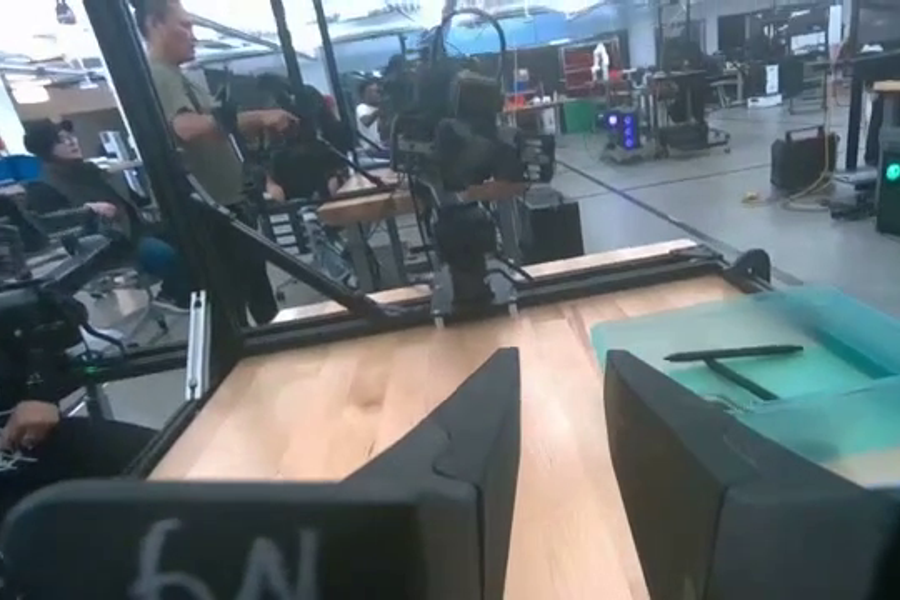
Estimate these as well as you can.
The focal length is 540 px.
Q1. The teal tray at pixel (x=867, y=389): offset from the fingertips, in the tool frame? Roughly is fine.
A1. Right: 25 centimeters / down: 14 centimeters / forward: 24 centimeters.

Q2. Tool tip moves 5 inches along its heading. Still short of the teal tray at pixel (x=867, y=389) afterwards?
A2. Yes.

